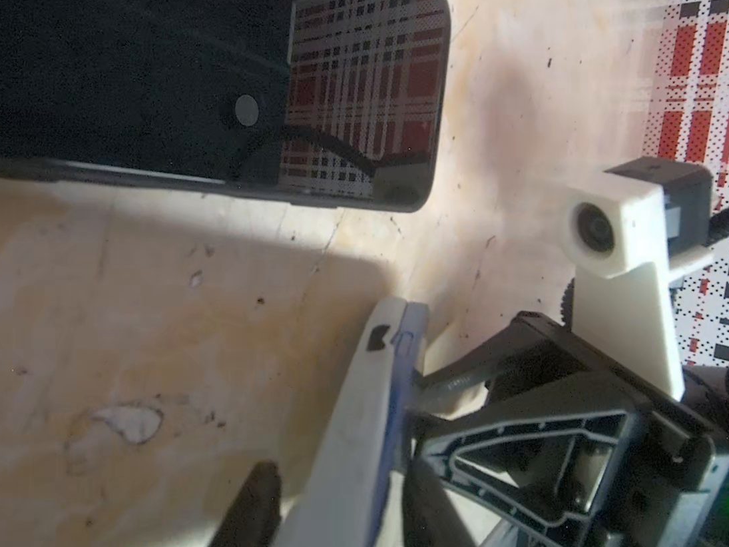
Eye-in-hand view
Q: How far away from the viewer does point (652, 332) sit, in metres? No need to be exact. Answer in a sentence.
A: The z-distance from the camera to point (652, 332) is 0.18m.
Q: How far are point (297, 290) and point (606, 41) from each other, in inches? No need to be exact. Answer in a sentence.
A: Measured point to point, point (297, 290) and point (606, 41) are 15in apart.
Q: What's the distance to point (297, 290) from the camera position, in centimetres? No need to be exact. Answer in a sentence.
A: The range from the camera to point (297, 290) is 13cm.
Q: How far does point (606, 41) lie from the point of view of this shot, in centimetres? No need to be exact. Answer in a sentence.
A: Point (606, 41) appears at a camera distance of 38cm.
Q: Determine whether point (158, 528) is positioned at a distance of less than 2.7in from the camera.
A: nope
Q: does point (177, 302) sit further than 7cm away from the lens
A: yep
